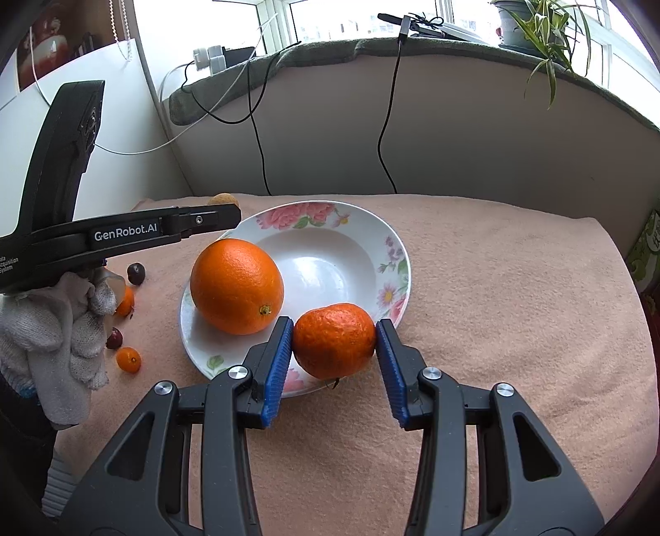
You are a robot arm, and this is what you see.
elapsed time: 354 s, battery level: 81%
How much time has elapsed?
354 s

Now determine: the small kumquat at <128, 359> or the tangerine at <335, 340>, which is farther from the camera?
The small kumquat

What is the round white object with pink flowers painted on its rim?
A plate

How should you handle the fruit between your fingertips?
Grip it gently and evenly so that its soft skin isn't squashed or torn.

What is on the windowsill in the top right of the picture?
It is a potted plant with long green leaves.

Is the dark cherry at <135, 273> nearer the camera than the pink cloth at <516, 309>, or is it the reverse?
The pink cloth

